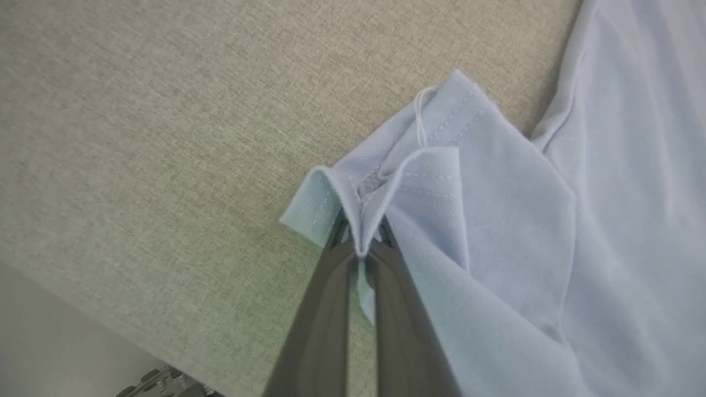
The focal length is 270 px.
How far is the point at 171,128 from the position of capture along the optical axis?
0.104m

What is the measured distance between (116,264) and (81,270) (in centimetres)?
1.5

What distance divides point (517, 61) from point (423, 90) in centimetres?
5.9

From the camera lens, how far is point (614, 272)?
132 millimetres

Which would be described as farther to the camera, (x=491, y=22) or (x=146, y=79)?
(x=491, y=22)

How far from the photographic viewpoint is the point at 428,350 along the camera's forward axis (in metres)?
0.055

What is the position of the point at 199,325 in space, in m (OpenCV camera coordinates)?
(-0.061, 0.056, 0.107)

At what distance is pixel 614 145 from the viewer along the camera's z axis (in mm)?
142

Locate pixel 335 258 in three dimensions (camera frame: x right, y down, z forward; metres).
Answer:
(-0.005, 0.020, 0.077)

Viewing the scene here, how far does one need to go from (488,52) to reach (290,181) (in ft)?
0.385

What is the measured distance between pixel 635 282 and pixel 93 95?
0.270 meters

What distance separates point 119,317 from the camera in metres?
0.105

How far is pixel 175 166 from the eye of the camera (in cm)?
10.4

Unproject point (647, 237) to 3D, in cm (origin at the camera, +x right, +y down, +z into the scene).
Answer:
(16.5, 2.8, 14.1)

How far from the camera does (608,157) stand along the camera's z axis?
14.1cm

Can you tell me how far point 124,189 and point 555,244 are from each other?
0.188 metres

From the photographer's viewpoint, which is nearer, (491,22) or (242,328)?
(242,328)

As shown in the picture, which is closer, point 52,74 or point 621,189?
point 52,74

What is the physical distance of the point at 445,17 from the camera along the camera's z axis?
0.432ft

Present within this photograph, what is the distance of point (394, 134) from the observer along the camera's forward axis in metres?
0.117

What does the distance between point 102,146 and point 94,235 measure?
0.114 ft
